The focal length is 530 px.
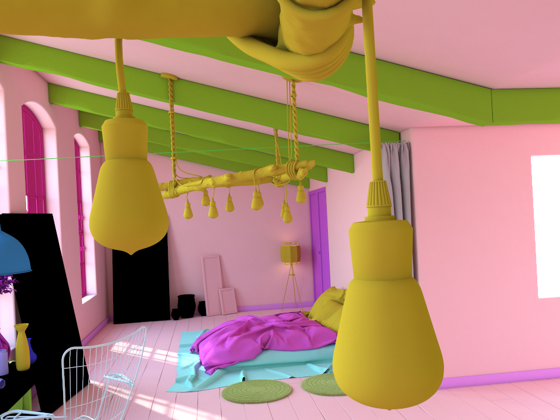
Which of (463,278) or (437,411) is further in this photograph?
(463,278)

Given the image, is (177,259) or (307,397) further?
(177,259)

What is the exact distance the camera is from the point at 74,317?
6.71 metres

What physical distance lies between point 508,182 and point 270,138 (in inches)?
137

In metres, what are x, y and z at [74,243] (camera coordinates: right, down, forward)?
(-3.38, 0.55, 8.62)

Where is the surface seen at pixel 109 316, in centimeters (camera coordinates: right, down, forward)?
(-363, 227, 1119)

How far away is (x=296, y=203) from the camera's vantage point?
38.8ft

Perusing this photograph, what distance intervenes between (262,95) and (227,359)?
3.45m

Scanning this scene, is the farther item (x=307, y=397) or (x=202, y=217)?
(x=202, y=217)

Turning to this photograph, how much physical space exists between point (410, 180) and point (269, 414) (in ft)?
9.74

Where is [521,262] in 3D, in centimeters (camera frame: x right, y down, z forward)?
(276, 60, 606)

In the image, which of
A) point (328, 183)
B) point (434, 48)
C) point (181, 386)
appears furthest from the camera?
point (328, 183)

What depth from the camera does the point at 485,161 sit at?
6.03 metres

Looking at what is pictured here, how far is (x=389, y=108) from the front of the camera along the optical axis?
5370mm

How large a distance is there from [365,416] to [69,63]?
4.82m

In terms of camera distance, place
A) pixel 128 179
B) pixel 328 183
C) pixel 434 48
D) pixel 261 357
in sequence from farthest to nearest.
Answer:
pixel 328 183 > pixel 261 357 > pixel 434 48 > pixel 128 179

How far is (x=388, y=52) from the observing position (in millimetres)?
3951

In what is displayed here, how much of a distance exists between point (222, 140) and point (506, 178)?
13.1 ft

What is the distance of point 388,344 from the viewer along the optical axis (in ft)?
1.47

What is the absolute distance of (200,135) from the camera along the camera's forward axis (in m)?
7.90

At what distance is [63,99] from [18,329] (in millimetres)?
4281

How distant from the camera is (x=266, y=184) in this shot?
1175 centimetres

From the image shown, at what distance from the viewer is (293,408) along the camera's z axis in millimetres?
5482
